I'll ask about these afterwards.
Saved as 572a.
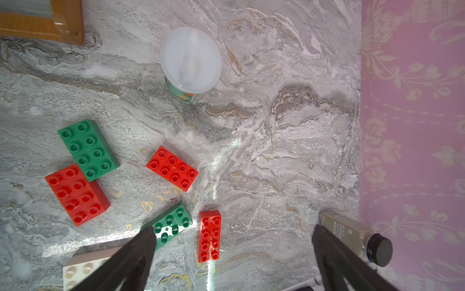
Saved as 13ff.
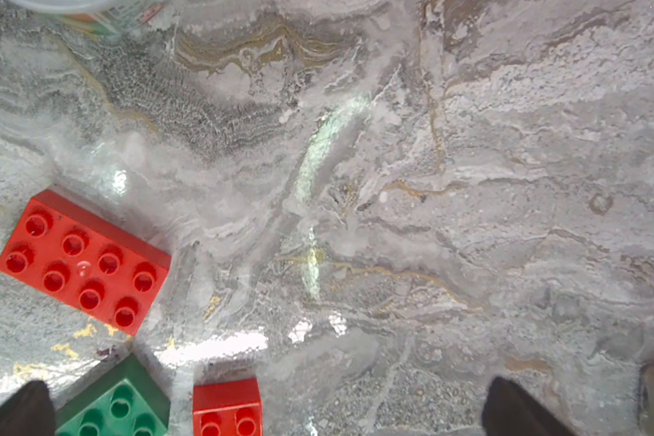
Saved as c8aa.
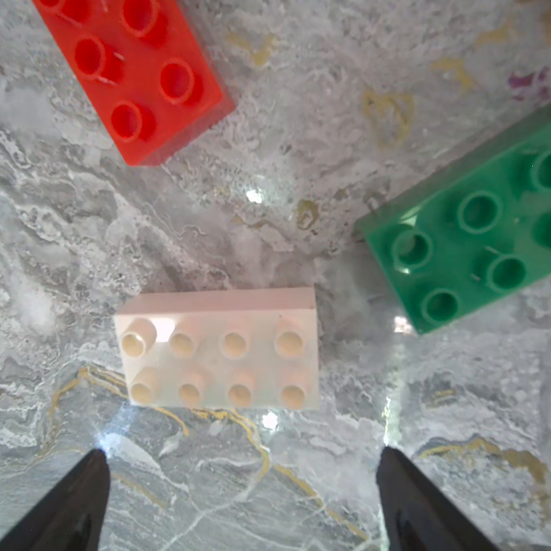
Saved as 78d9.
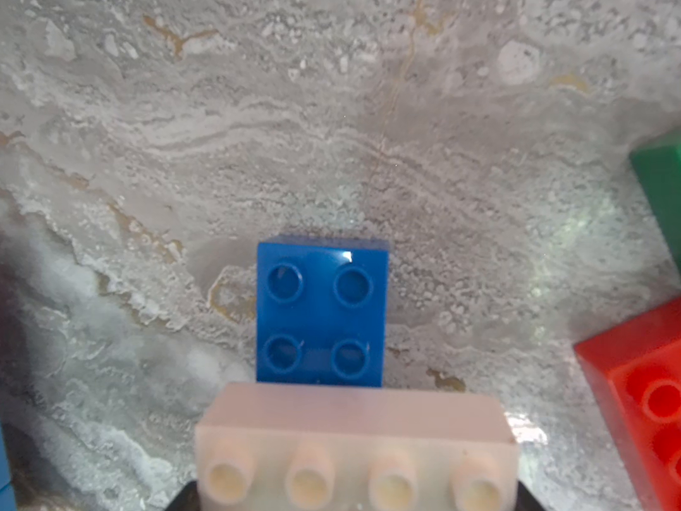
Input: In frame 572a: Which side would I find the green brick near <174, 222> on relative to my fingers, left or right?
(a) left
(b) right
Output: a
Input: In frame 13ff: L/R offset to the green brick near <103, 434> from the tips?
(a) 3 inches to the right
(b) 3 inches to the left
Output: b
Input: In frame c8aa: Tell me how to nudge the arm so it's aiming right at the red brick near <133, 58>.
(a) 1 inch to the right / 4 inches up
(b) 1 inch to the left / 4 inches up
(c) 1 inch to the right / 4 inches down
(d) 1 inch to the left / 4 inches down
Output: b
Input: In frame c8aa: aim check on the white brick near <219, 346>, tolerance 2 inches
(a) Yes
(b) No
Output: a
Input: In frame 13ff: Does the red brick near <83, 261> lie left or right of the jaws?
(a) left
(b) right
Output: a
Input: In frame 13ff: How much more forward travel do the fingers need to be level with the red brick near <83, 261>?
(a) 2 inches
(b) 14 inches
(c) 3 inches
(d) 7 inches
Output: c
